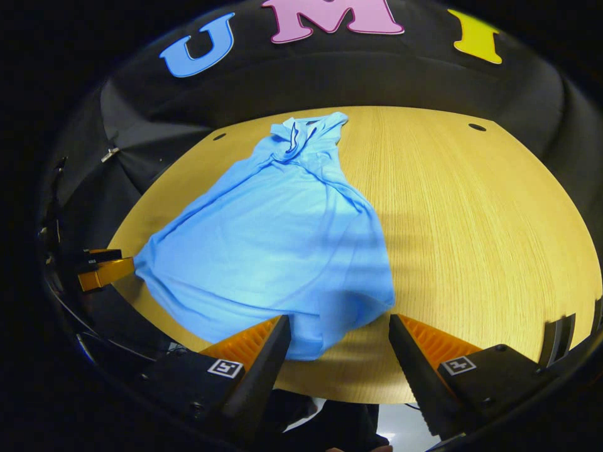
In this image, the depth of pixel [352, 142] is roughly 34.9 cm.
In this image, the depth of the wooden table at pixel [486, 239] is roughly 14.8 cm.
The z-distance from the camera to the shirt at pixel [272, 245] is 22.0 cm.
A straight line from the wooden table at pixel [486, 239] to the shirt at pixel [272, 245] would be 24.0 cm long.
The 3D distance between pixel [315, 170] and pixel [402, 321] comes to 25.2 cm.
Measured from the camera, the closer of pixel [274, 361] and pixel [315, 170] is pixel [274, 361].
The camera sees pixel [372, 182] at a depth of 25.2 cm.
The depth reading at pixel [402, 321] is 11.3 cm.
